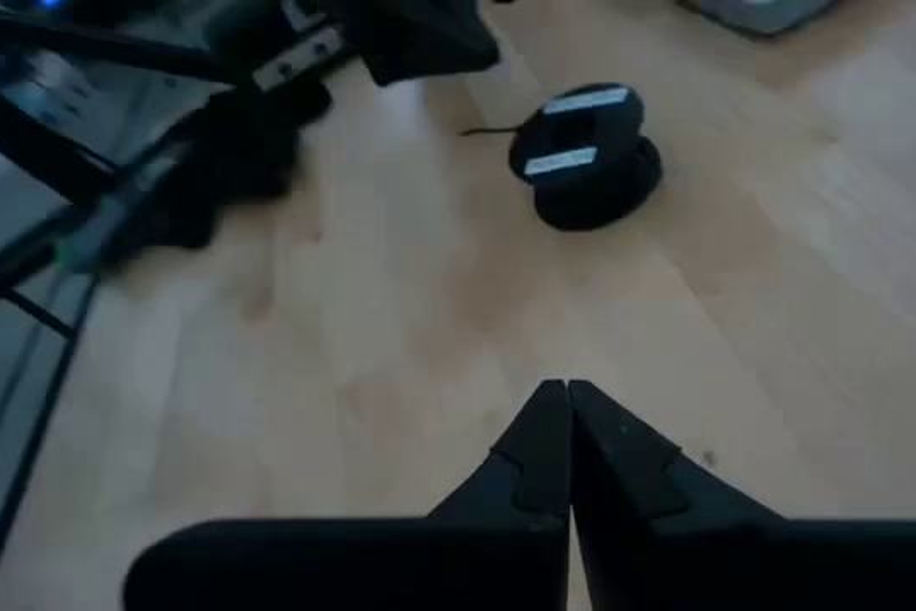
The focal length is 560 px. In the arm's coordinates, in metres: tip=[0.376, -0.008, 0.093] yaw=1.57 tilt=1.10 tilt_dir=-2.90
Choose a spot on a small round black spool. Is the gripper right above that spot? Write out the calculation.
Small round black spool: at (587, 193)
Where the gripper would land: (675, 540)
Offset right in the picture ~ -0.008 m
Offset up in the picture ~ 0.149 m
Picture right, in the arm's axes = (cos(yaw), sin(yaw)) = (cos(1.57), sin(1.57)) = (0.001, 1.000)
Picture up, in the arm's axes = (-sin(yaw), cos(yaw)) = (-1.000, 0.001)
Move = offset right * picture right + offset up * picture up = -0.008 * (0.001, 1.000) + 0.149 * (-1.000, 0.001) = (-0.149, -0.008) m
New position = tip + move = (0.376, -0.008) + (-0.149, -0.008) = (0.227, -0.016) m
Distance to move = sqrt((-0.149)**2 + (-0.008)**2) = 0.149 m
Lined up (within 0.02 m)? 0.149 >= 0.02, so no
